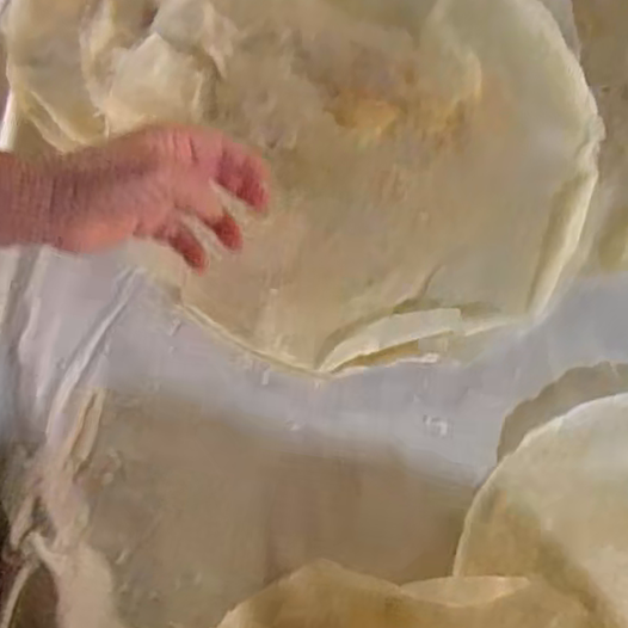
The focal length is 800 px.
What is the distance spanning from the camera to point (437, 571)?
0.50 metres

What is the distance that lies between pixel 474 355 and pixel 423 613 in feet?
0.56

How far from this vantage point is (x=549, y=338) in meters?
0.57

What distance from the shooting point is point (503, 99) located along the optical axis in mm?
606

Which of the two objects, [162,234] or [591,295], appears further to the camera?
[591,295]

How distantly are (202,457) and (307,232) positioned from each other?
17.2 cm

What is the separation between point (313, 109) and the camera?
609 mm

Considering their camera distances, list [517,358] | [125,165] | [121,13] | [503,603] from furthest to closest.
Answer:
[121,13] → [517,358] → [503,603] → [125,165]

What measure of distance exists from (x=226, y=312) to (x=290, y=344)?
5.1 cm

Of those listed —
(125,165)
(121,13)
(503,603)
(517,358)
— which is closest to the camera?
(125,165)

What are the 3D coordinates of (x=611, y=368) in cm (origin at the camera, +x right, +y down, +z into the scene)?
(20.6, 3.7, 56.4)

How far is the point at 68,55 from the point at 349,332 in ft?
1.01

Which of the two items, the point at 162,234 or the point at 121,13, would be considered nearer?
the point at 162,234

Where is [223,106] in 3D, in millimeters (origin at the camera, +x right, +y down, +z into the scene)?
(-69, -159, 610)

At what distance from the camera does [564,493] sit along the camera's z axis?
0.53 metres

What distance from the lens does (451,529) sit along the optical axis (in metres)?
0.51

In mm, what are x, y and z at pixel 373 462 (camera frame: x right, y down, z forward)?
(39, 97, 533)

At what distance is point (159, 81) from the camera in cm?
60.0

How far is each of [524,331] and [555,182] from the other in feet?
0.38

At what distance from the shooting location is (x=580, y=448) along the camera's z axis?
0.54 m

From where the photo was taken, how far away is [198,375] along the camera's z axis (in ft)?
1.80

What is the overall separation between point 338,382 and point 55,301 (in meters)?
0.22
